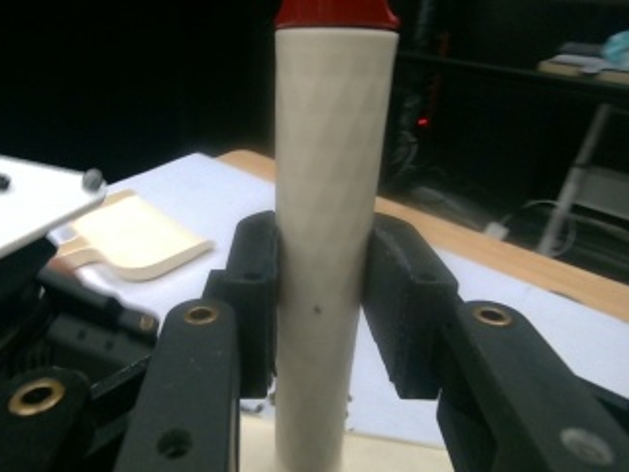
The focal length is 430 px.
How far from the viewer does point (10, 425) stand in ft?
0.166

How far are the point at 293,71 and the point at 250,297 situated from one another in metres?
0.042

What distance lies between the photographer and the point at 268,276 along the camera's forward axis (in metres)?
0.077

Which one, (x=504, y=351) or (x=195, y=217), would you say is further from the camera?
(x=195, y=217)

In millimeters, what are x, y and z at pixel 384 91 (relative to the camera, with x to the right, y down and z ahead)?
(13, -27, 82)

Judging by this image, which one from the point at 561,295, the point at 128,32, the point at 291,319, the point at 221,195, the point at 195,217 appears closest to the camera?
the point at 291,319

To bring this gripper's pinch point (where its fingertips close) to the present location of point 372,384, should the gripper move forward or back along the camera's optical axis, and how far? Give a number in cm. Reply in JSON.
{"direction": "forward", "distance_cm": 21.5}

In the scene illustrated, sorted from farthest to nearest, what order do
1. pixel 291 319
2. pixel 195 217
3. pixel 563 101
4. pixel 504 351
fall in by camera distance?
pixel 563 101, pixel 195 217, pixel 291 319, pixel 504 351

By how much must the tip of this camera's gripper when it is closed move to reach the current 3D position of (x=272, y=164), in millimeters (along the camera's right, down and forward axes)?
(-71, -123, 578)

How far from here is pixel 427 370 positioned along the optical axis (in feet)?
0.264

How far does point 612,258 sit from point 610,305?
4.494ft

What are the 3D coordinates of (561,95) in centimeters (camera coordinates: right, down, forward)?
(56.6, -32.4, 101.7)

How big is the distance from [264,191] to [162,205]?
13.7 cm

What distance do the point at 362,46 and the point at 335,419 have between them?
0.306 feet

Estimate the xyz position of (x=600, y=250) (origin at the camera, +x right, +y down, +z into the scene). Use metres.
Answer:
(1.040, 0.054, 1.622)

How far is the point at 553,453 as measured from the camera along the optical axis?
0.160 ft

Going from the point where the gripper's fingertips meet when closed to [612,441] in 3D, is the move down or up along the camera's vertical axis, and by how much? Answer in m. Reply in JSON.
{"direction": "down", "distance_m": 0.017}

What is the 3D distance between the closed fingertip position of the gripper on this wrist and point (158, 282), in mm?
337

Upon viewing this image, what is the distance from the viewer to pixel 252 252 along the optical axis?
86 millimetres

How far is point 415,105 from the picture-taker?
74.89 inches

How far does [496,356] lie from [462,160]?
1942 mm

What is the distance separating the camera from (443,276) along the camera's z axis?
78 millimetres

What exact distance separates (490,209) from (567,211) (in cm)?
30.6

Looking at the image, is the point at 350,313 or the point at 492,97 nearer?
the point at 350,313

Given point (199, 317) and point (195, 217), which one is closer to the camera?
point (199, 317)

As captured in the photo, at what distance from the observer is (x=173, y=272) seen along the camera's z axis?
0.425 metres

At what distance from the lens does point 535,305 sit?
1.366 feet
